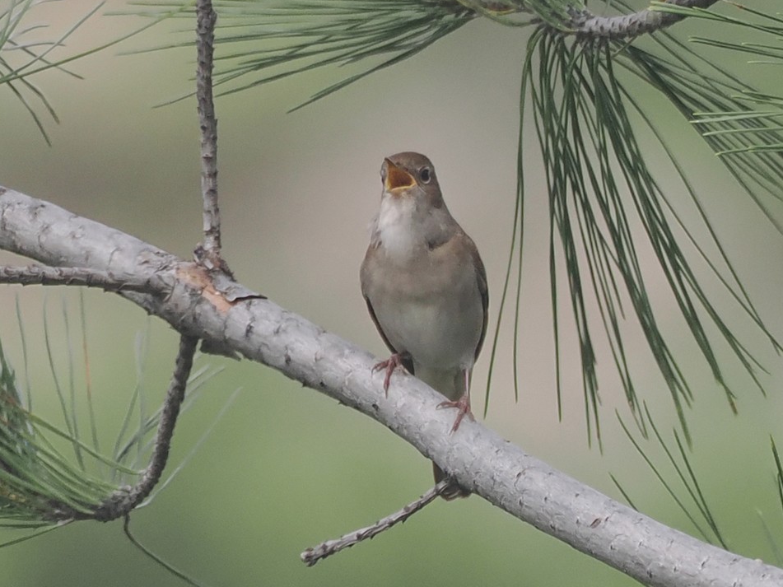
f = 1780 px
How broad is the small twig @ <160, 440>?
7 mm
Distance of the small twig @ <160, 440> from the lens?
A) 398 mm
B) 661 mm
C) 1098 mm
B
